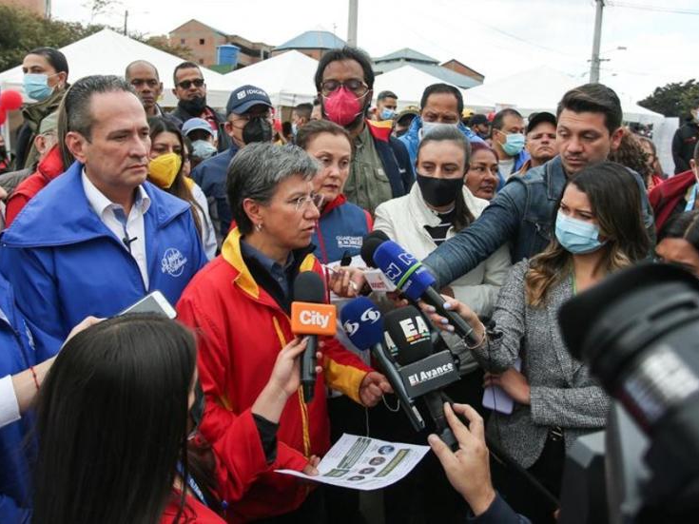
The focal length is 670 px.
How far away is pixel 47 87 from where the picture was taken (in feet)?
17.6

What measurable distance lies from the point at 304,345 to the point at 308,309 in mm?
116

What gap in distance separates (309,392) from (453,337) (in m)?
1.03

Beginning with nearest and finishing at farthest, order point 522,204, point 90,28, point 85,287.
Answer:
point 85,287
point 522,204
point 90,28

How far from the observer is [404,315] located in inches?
97.9

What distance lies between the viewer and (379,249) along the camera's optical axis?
2.46 metres

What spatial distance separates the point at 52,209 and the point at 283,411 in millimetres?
1165

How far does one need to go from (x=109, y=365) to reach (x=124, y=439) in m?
0.17

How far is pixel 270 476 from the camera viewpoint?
2342mm

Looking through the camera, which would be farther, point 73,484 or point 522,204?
point 522,204

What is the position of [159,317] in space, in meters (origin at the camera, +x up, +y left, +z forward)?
(-0.14, 0.49, 1.71)

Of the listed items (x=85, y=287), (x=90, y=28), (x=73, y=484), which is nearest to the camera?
(x=73, y=484)

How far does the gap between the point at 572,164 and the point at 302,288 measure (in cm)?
151

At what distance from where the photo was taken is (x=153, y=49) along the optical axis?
11.4 meters

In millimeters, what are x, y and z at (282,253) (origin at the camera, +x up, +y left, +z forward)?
(34, 267, 2665)

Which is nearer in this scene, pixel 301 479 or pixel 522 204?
pixel 301 479

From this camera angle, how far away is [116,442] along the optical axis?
1.44 meters

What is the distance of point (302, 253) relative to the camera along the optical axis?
2.77m

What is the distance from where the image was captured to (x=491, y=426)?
111 inches

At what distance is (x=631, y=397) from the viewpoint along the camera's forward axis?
565 millimetres

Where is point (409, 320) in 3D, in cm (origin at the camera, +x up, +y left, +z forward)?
(-21, -22, 247)

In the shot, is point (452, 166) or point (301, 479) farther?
point (452, 166)

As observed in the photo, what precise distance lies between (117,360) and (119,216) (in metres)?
1.41
